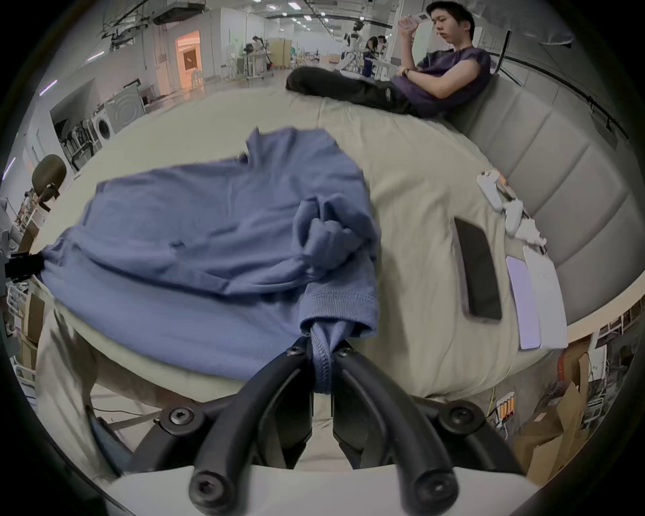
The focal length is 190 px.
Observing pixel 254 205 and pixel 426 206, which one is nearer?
pixel 254 205

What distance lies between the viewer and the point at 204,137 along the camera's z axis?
1.106ft

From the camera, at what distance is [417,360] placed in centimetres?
15.0

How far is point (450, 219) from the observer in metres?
0.256

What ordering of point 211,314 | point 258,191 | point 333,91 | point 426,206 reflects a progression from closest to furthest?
1. point 211,314
2. point 258,191
3. point 426,206
4. point 333,91

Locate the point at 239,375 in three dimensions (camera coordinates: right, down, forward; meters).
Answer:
(-0.070, 0.098, 0.130)

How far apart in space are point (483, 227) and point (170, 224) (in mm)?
492

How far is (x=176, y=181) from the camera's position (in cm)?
23.7

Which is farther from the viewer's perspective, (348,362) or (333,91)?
(333,91)

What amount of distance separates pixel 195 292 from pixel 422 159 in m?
0.472

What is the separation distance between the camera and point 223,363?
0.132m

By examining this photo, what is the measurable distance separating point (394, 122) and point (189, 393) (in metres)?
0.738

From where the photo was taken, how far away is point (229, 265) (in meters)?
0.164

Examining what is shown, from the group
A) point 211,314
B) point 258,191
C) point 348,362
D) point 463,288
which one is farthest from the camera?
point 258,191

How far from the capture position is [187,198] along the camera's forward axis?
22.5cm

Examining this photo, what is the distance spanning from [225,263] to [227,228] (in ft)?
0.163

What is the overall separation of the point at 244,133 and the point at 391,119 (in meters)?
0.451

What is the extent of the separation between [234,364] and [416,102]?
902 millimetres

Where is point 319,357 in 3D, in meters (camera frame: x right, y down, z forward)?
(-0.002, 0.049, 0.086)

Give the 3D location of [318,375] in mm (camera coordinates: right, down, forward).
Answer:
(-2, 58, 83)

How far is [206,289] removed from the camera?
0.518 feet

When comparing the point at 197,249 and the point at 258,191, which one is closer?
the point at 197,249

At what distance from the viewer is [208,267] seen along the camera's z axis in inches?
6.41
